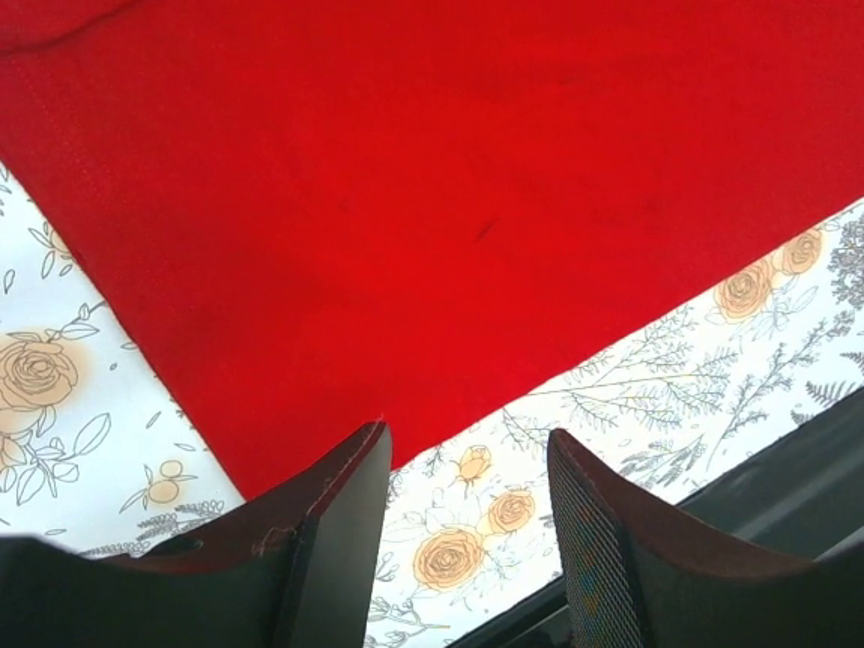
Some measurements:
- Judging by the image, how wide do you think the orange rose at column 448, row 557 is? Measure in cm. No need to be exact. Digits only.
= 4
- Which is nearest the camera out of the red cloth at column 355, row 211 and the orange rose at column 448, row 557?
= red cloth
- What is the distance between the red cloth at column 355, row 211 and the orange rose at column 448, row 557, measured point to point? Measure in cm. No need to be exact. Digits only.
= 18
